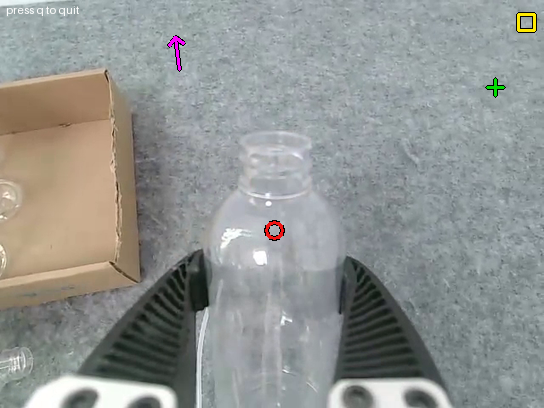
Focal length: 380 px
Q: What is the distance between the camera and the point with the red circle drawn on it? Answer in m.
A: 0.130 meters
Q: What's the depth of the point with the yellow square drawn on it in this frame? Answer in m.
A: 0.359 meters
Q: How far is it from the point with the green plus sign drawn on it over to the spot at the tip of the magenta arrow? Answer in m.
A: 0.287 meters
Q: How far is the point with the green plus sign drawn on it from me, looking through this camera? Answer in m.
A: 0.328 meters
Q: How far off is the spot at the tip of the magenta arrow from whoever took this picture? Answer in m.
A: 0.365 meters
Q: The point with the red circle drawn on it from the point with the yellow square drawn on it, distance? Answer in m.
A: 0.376 meters
